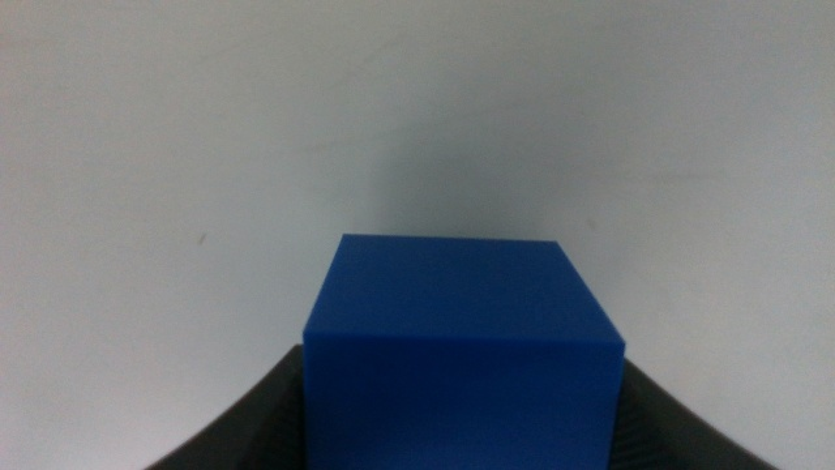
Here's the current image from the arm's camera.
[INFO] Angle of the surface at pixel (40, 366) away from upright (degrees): 90
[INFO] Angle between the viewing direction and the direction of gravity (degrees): 18
